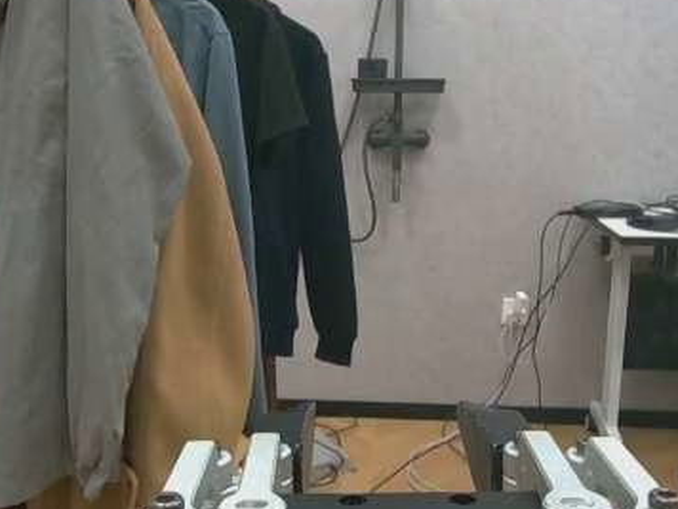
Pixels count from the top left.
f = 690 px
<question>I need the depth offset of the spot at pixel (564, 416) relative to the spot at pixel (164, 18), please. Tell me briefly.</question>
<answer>by 1.53 m</answer>
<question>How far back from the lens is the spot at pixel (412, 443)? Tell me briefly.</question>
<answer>Roughly 2.28 m from the viewpoint.</answer>
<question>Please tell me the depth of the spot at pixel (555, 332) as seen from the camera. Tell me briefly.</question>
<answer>2.33 m or so.</answer>
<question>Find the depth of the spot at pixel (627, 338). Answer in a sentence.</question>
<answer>I'd estimate 2.12 m.</answer>
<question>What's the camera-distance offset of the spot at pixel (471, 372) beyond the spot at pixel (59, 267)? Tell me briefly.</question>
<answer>Approximately 1.68 m.</answer>
